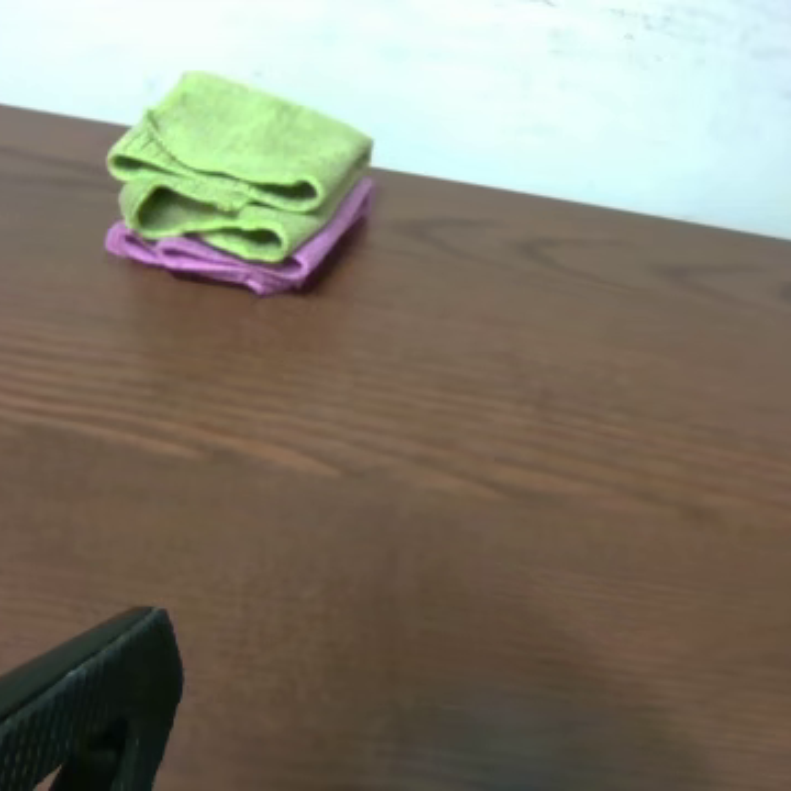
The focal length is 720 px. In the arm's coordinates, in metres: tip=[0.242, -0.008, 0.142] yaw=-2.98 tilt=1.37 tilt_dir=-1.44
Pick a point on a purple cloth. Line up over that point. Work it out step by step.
Purple cloth: pixel (179, 253)
Going straight down, the gripper lands: below the picture
Error right in the picture ~ -0.164 m
Error up in the picture ~ 0.314 m
Picture right, in the arm's axes = (cos(yaw), sin(yaw)) = (cos(-2.98), sin(-2.98)) = (-0.987, -0.161)
Picture up, in the arm's axes = (-sin(yaw), cos(yaw)) = (0.161, -0.987)
Move = error right * picture right + error up * picture up = -0.164 * (-0.987, -0.161) + 0.314 * (0.161, -0.987) = (0.212, -0.284) m
Target = tip + move = (0.242, -0.008) + (0.212, -0.284) = (0.454, -0.292) m
Distance to move = sqrt(0.212**2 + (-0.284)**2) = 0.354 m
Already lined up (within 0.02 m)? 0.354 >= 0.02, so no
